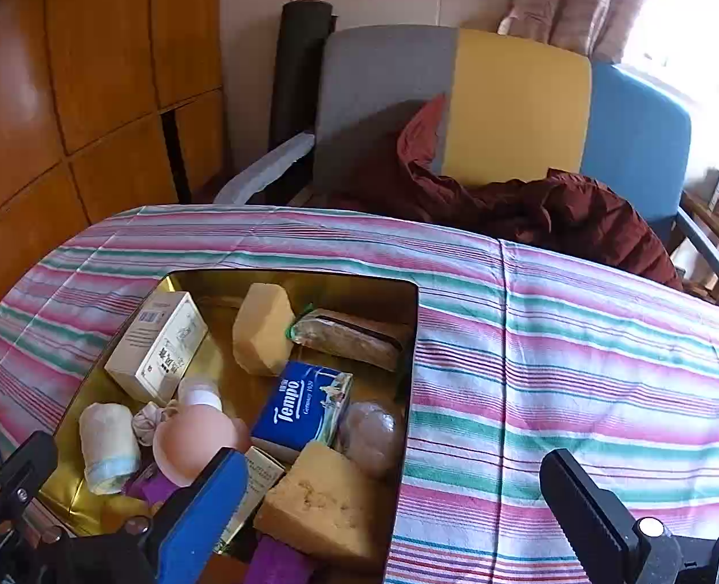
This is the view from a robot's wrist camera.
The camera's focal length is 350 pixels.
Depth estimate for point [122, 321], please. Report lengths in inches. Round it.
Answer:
15 inches
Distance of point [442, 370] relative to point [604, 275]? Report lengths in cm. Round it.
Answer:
32 centimetres
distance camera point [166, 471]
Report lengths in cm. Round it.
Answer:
19 centimetres
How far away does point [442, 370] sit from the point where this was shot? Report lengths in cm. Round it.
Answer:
29 centimetres
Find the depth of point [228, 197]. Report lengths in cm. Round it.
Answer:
68 centimetres
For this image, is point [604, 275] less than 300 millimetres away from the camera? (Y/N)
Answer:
N
